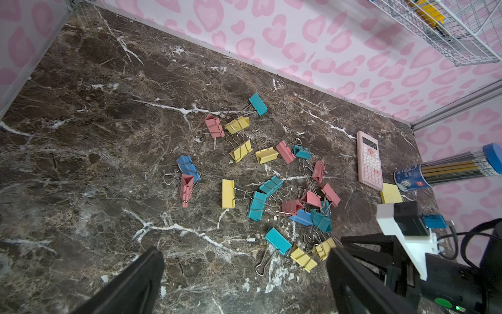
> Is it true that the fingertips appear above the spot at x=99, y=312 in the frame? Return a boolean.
true
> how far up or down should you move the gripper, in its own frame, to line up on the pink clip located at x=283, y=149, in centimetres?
down 9.0 cm
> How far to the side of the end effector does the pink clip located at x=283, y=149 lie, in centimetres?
right 9.2 cm
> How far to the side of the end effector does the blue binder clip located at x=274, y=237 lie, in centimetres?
right 5.8 cm
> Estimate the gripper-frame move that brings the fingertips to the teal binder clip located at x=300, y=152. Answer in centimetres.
right 13.6 cm, down 9.8 cm and forward 32.7 cm
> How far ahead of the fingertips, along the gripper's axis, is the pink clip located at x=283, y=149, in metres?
0.324 m
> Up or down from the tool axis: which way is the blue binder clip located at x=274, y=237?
down
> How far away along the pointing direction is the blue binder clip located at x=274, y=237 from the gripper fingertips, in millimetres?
182 mm
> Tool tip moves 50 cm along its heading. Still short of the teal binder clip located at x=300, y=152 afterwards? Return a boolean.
false
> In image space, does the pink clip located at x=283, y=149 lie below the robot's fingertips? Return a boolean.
false
